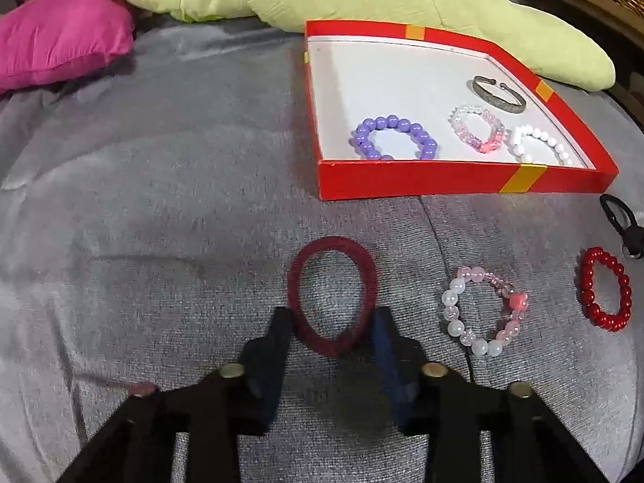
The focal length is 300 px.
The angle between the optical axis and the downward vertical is 33 deg.
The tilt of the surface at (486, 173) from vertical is 3 deg.
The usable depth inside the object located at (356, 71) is 2.3 cm.
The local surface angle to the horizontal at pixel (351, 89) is 2 deg.
